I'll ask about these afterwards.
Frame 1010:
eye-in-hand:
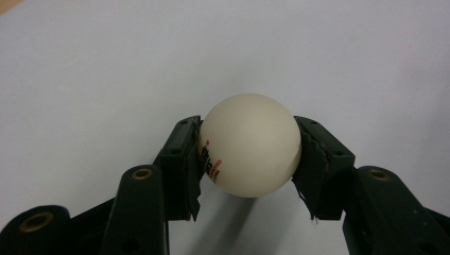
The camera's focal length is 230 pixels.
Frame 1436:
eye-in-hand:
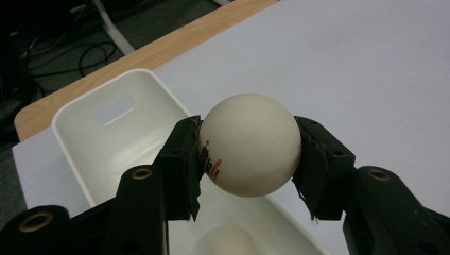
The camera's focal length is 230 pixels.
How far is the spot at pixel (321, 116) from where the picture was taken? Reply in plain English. Looking through the camera, the spot at pixel (321, 116) is about 29.2 cm away.
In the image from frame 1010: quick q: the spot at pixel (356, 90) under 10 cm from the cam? No
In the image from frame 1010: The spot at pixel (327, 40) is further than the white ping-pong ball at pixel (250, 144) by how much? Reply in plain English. From the viewpoint, the spot at pixel (327, 40) is farther than the white ping-pong ball at pixel (250, 144) by approximately 11.4 cm.
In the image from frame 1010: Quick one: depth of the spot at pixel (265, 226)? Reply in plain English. The spot at pixel (265, 226) sits 12.2 cm from the camera.
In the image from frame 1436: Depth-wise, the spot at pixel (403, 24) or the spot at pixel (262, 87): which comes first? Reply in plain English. Of the spot at pixel (262, 87) and the spot at pixel (403, 24), the one nearer the lens is the spot at pixel (262, 87).
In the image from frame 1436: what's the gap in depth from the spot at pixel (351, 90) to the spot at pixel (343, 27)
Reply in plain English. Relative to the camera, the spot at pixel (343, 27) is deeper than the spot at pixel (351, 90) by 7.9 cm.
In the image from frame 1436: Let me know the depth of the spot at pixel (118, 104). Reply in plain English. The scene depth at the spot at pixel (118, 104) is 32.8 cm.
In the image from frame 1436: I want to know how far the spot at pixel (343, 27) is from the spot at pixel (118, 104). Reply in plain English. Going straight from the spot at pixel (343, 27) to the spot at pixel (118, 104) covers 38.6 cm.
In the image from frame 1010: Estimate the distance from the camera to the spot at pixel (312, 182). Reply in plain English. Measured from the camera, the spot at pixel (312, 182) is 7.2 cm away.
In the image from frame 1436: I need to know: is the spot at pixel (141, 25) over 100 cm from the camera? Yes
